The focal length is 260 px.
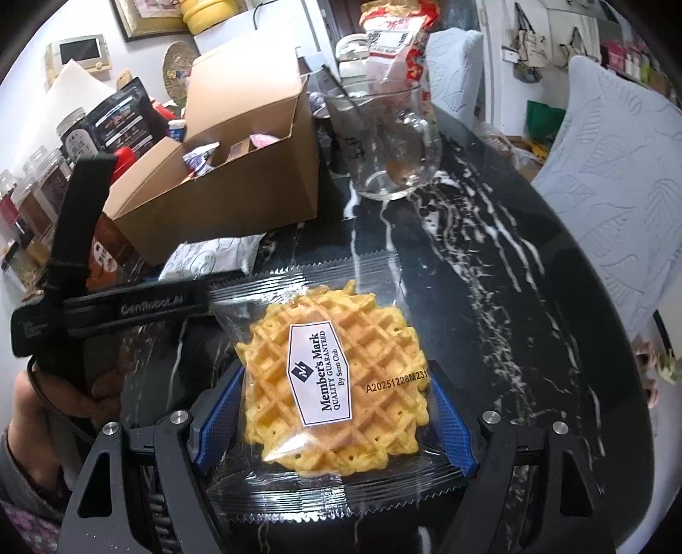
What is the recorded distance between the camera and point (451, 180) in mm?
246

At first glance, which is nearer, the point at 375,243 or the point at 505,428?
the point at 505,428

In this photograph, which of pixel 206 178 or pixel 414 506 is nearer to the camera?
pixel 414 506

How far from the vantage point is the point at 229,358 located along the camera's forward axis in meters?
0.176

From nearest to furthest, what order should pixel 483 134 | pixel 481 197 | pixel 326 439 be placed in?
1. pixel 326 439
2. pixel 481 197
3. pixel 483 134

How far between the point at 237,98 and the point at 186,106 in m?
0.121

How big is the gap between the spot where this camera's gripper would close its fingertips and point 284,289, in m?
0.047

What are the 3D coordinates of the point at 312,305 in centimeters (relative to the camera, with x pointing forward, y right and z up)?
(11.7, -1.0, -0.6)

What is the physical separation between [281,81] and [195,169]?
0.204m

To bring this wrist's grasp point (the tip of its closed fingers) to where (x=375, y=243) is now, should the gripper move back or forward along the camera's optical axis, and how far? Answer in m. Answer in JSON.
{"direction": "forward", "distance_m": 0.082}

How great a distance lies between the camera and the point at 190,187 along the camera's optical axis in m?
0.198

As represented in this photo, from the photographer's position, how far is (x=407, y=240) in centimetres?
20.6

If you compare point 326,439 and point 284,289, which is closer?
point 326,439

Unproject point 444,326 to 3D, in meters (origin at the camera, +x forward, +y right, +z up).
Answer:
(0.154, 0.068, -0.022)

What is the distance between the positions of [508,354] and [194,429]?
163 mm

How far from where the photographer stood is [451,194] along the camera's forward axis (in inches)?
9.10

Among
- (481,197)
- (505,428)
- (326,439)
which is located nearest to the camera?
(505,428)

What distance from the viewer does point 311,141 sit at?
28.8 cm

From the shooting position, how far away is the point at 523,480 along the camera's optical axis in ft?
0.280

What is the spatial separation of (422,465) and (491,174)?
0.964 feet

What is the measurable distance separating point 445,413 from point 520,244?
170 mm

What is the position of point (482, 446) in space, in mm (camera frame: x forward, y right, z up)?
(59, 43, -46)

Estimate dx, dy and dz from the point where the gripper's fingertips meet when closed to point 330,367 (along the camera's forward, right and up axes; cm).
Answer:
(-3.3, -0.3, 0.8)

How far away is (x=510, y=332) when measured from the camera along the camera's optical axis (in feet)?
0.456

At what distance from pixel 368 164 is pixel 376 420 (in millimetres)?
200

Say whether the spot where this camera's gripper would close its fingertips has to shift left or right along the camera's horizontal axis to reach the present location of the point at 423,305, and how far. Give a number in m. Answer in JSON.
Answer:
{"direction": "right", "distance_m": 0.057}

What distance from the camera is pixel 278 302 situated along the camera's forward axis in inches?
5.08
